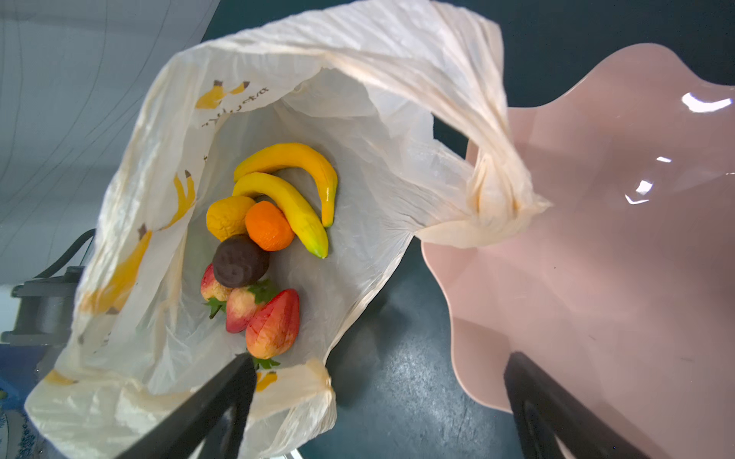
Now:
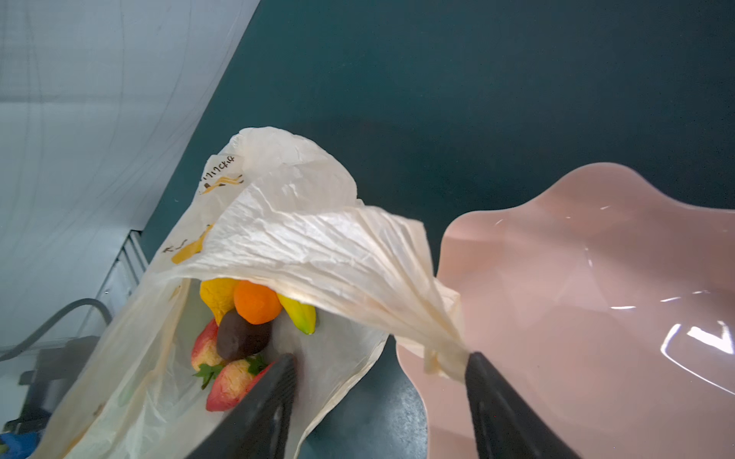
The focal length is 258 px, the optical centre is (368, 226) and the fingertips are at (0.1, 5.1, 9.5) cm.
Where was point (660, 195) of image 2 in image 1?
[694, 76]
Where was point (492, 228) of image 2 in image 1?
[521, 126]
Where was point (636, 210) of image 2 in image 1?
[665, 101]
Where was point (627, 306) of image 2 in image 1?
[642, 201]
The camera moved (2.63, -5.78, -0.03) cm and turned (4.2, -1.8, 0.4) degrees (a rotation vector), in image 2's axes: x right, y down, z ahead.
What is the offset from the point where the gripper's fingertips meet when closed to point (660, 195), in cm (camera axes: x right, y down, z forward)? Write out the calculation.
Same point in image 1: (694, 76)
Lens distortion: small, but non-square pixels can throw off triangulation
Estimated depth ≈ 16.6 cm
Right of the camera = (x - centre x) · depth / focal length = (660 - 368) · 16.6 / 258 = 18.8 cm
Down from the camera = (y - centre y) · depth / focal length = (195 - 226) · 16.6 / 258 = -2.0 cm
Offset = (right, down, depth) - fingertips = (18.8, -2.0, 16.6) - (0.1, 5.1, 9.5) = (18.7, -7.1, 7.1) cm
If I closed now, would that point be between the fingertips? no
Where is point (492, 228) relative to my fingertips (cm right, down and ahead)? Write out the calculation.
Same point in image 1: (521, 126)
Lens distortion: small, but non-square pixels can throw off triangulation
Estimated depth ≈ 20.2 cm
Right of the camera = (x - centre x) · depth / focal length = (492 - 368) · 20.2 / 258 = 9.7 cm
Down from the camera = (y - centre y) · depth / focal length = (228 - 226) · 20.2 / 258 = 0.2 cm
Offset = (right, down, depth) - fingertips = (9.7, 0.2, 20.2) - (0.1, 5.1, 9.5) = (9.6, -4.9, 10.7) cm
If I closed now, would that point be between the fingertips? no
